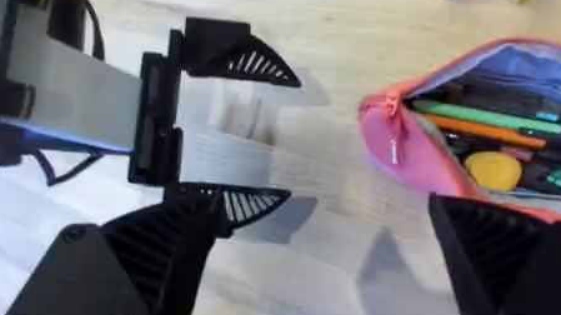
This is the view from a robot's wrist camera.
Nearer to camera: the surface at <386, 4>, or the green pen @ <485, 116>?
the green pen @ <485, 116>

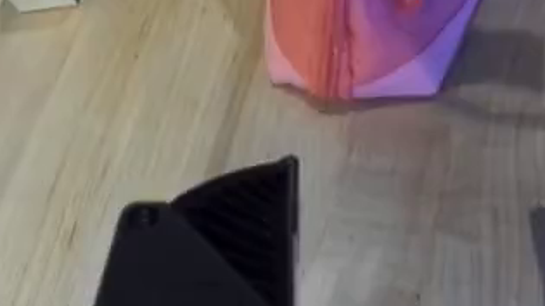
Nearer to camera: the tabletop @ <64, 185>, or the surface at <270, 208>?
the surface at <270, 208>

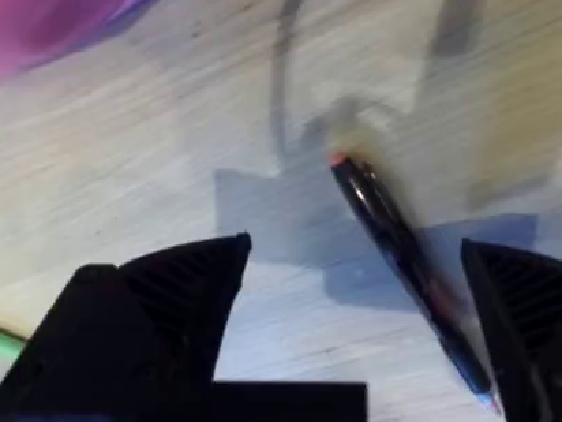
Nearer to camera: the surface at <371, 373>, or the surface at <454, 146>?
the surface at <454, 146>

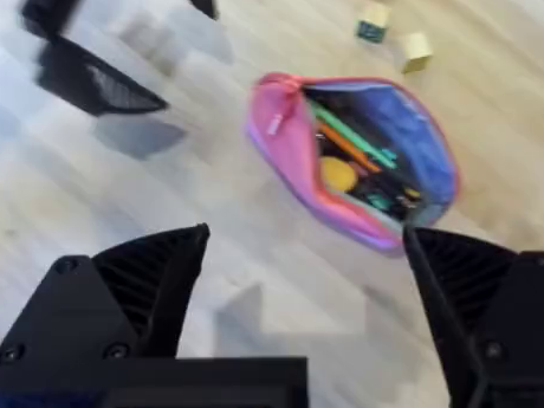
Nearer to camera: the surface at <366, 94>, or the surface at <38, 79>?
the surface at <38, 79>

